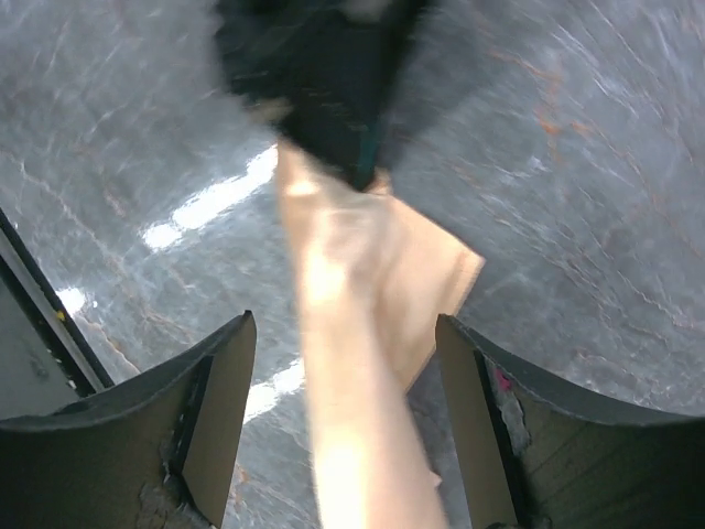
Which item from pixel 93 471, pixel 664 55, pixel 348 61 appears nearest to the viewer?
pixel 93 471

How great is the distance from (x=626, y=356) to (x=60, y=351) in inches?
13.39

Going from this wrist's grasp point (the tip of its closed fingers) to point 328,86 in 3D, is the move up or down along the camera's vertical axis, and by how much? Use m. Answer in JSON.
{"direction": "up", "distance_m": 0.088}

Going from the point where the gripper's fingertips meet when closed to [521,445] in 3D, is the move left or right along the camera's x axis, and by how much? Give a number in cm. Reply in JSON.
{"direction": "right", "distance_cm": 3.3}

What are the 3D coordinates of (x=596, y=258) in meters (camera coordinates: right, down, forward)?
(0.136, -0.004, 0.237)

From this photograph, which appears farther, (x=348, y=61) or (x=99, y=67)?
(x=99, y=67)

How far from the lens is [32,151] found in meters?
0.253

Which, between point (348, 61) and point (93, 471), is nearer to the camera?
point (93, 471)

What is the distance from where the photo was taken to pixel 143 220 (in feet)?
0.829

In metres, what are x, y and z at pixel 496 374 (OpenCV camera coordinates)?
(0.031, 0.023, 0.092)

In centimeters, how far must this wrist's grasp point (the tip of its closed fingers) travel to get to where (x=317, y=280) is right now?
5.4

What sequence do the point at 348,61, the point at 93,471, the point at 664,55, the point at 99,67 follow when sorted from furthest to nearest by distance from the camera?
the point at 99,67 → the point at 664,55 → the point at 348,61 → the point at 93,471

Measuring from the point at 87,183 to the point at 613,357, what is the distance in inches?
12.65

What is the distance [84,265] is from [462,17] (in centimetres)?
25.9

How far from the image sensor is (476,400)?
0.105 metres

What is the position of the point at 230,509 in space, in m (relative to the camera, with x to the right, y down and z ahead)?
(-0.076, 0.155, 0.271)

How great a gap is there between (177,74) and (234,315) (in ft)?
0.464

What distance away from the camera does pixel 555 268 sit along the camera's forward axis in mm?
239

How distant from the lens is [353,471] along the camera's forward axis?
197 millimetres

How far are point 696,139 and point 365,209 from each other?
0.591 ft

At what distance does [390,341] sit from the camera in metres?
0.240

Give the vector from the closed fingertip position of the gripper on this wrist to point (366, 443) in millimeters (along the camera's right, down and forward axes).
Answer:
(9, 61, 48)

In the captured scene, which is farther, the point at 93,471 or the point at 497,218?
the point at 497,218

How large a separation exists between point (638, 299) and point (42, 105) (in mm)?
359

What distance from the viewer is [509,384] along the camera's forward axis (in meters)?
0.087

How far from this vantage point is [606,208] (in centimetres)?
23.3

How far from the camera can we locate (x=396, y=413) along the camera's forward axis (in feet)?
0.663
